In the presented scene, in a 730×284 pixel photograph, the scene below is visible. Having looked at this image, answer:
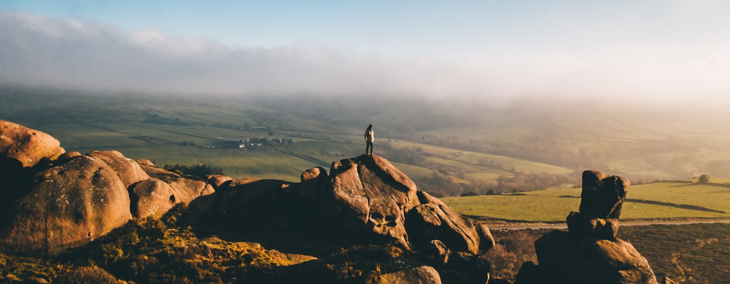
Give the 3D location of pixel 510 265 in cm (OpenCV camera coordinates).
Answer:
(2154, 1834, 5328)

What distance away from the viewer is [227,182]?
40.2 metres

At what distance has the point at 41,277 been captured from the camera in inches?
985

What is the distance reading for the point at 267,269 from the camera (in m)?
28.5

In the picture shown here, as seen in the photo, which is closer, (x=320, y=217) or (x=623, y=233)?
(x=320, y=217)

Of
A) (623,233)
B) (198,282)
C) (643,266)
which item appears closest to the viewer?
(198,282)

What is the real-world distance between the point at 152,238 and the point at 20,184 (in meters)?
11.1

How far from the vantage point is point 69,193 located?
28297 millimetres

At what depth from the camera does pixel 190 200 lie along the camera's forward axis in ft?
117

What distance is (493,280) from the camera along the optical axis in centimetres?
3409

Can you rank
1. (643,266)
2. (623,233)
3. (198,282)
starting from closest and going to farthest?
(198,282) < (643,266) < (623,233)

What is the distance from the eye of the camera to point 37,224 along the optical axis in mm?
26453

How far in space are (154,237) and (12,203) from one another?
393 inches

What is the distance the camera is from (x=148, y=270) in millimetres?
26984

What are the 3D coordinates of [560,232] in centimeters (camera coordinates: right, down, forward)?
(1982, 918, 3644)

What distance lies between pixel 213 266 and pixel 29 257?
12755mm

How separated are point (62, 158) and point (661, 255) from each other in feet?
271

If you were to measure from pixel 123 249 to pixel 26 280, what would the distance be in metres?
5.68

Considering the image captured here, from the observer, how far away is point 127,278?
86.9 feet

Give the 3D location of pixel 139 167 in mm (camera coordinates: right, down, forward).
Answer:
(-22826, 2563, 36469)

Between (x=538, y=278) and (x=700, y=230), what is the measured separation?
6520cm

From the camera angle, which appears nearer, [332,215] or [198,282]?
[198,282]

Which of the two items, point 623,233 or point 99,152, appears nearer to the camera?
point 99,152
